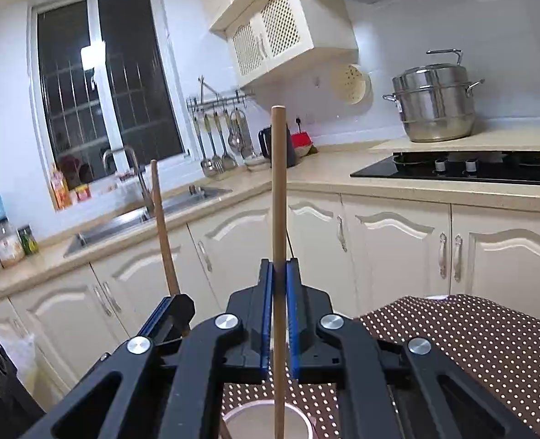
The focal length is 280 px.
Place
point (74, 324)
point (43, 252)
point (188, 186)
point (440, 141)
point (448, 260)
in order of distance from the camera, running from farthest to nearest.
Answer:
1. point (188, 186)
2. point (43, 252)
3. point (74, 324)
4. point (440, 141)
5. point (448, 260)

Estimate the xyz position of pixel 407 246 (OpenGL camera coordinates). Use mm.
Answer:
(401, -84, -758)

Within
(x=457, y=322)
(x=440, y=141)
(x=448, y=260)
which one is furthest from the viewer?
(x=440, y=141)

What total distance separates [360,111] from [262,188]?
2.225 ft

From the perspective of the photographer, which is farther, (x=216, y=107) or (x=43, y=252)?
(x=216, y=107)

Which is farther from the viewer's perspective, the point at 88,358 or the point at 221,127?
the point at 221,127

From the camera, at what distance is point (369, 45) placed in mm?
1117

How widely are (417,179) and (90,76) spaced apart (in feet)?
5.793

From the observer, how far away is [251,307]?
3.48 inches

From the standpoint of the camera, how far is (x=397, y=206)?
0.740m

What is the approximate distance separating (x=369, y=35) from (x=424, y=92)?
2.069ft

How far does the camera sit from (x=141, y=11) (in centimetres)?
131.6

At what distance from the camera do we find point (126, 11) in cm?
126.9

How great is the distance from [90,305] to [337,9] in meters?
1.708

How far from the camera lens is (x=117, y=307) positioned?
37.62 inches

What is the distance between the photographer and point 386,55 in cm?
107.5

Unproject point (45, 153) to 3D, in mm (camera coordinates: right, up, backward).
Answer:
(-1284, 340, -1203)

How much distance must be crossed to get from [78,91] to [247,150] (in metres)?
1.155

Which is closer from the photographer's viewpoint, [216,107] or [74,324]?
[74,324]

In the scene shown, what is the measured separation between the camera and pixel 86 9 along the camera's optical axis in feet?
3.732

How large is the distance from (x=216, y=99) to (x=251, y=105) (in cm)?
24.8

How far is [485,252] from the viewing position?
0.541 m

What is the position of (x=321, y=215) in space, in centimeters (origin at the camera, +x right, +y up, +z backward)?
(19.5, 1.5, -105.4)
